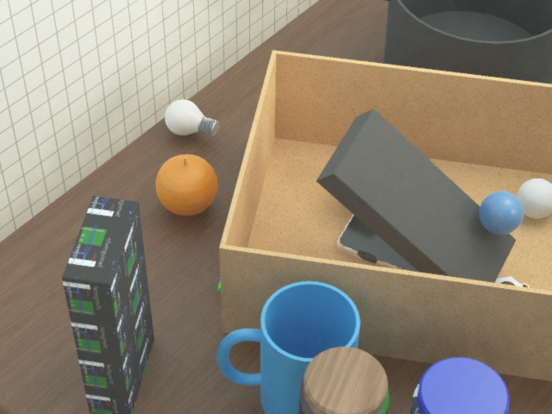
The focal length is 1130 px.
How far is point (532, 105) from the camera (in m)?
1.106
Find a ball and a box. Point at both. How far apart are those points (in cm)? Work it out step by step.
Ball: pixel (536, 197), depth ≈ 110.1 cm
Box: pixel (411, 203), depth ≈ 100.3 cm
Difference across the image ≈ 13.3 cm
Depth difference = 110.1 - 100.3 = 9.8 cm
Distance = √(difference across the image² + depth difference²) = √(13.3² + 9.8²) = 16.5 cm
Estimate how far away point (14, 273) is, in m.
1.076
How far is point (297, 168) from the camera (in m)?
1.170
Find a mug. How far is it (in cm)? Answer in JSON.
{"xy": [297, 332], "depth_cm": 98.1}
